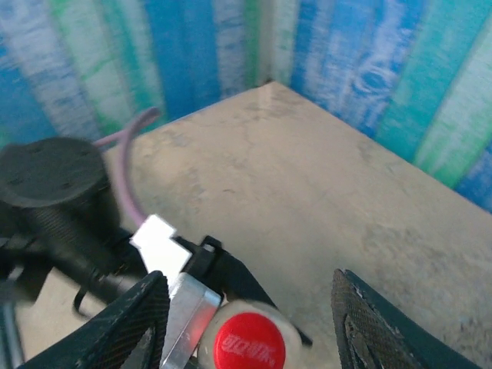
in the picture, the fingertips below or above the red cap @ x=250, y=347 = above
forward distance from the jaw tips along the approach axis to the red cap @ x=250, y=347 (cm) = 0.5
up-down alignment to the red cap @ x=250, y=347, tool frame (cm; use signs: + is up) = -4.0
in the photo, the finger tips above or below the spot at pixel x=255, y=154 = below
